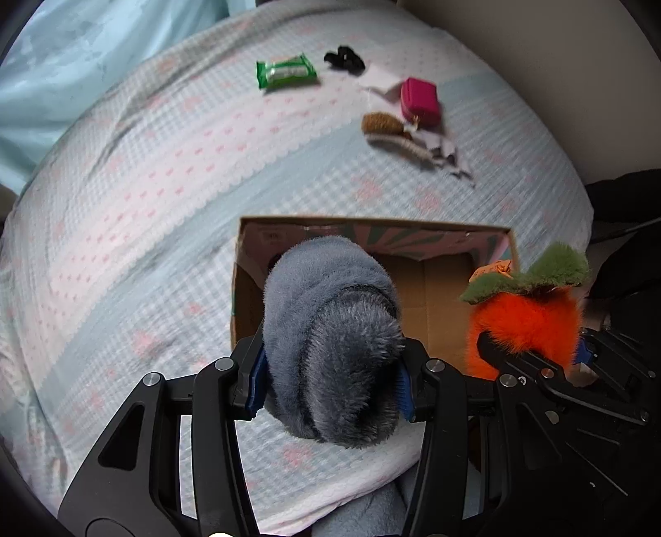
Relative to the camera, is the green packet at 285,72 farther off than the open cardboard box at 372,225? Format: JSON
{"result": true}
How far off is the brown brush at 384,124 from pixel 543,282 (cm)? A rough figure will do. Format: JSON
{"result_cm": 33}
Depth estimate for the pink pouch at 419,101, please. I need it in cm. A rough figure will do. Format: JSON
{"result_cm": 36}
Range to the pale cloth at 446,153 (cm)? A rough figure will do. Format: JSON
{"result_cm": 37}
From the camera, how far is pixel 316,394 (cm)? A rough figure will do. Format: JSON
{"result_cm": 6}
